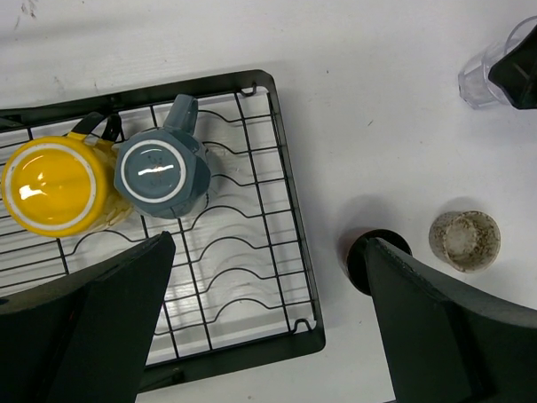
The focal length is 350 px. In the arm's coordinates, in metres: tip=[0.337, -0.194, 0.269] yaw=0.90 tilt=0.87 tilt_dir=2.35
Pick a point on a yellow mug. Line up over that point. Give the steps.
Yellow mug: at (59, 193)
Spot straight below the gripper: (248, 213)
Offset right in the image ≈ -0.155 m
Offset up in the image ≈ 0.022 m
Image right, in the arm's axes = (cos(yaw), sin(yaw)) = (cos(0.90), sin(0.90)) = (0.622, 0.783)
Image up, in the arm's axes = (-sin(yaw), cos(yaw)) = (-0.783, 0.622)
Move = offset right · image right + offset up · image up = -0.155 · (0.622, 0.783) + 0.022 · (-0.783, 0.622) = (-0.114, -0.108) m
Goal = tip + move = (0.337, -0.194) + (-0.114, -0.108) = (0.223, -0.302) m
Distance to move = √((-0.114)² + (-0.108)²) = 0.157 m
Lined up before the move (within 0.02 m)? 0.157 ≥ 0.02, so no
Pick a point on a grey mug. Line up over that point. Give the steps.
Grey mug: at (162, 173)
Spot straight below the gripper: (248, 213)
Offset right in the image ≈ -0.068 m
Offset up in the image ≈ 0.036 m
Image right, in the arm's axes = (cos(yaw), sin(yaw)) = (cos(0.90), sin(0.90)) = (0.622, 0.783)
Image up, in the arm's axes = (-sin(yaw), cos(yaw)) = (-0.783, 0.622)
Move = offset right · image right + offset up · image up = -0.068 · (0.622, 0.783) + 0.036 · (-0.783, 0.622) = (-0.070, -0.031) m
Goal = tip + move = (0.337, -0.194) + (-0.070, -0.031) = (0.267, -0.225) m
Distance to move = √((-0.070)² + (-0.031)²) = 0.077 m
Lined up before the move (within 0.02 m)? 0.077 ≥ 0.02, so no
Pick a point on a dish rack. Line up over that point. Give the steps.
Dish rack: at (241, 310)
Spot straight below the gripper: (248, 213)
Offset right in the image ≈ -0.006 m
Offset up in the image ≈ -0.111 m
Image right, in the arm's axes = (cos(yaw), sin(yaw)) = (cos(0.90), sin(0.90)) = (0.622, 0.783)
Image up, in the arm's axes = (-sin(yaw), cos(yaw)) = (-0.783, 0.622)
Move = offset right · image right + offset up · image up = -0.006 · (0.622, 0.783) + (-0.111) · (-0.783, 0.622) = (0.083, -0.074) m
Goal = tip + move = (0.337, -0.194) + (0.083, -0.074) = (0.420, -0.268) m
Distance to move = √(0.083² + (-0.074)²) = 0.111 m
Lined up before the move (within 0.02 m)? 0.111 ≥ 0.02, so no
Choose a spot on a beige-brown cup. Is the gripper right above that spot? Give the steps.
Beige-brown cup: at (464, 239)
Spot straight below the gripper: (248, 213)
Offset right in the image ≈ 0.268 m
Offset up in the image ≈ -0.031 m
Image right, in the arm's axes = (cos(yaw), sin(yaw)) = (cos(0.90), sin(0.90)) = (0.622, 0.783)
Image up, in the arm's axes = (-sin(yaw), cos(yaw)) = (-0.783, 0.622)
Move = offset right · image right + offset up · image up = 0.268 · (0.622, 0.783) + (-0.031) · (-0.783, 0.622) = (0.191, 0.191) m
Goal = tip + move = (0.337, -0.194) + (0.191, 0.191) = (0.528, -0.003) m
Distance to move = √(0.191² + 0.191²) = 0.270 m
Lined up (within 0.02 m)? 0.270 ≥ 0.02, so no
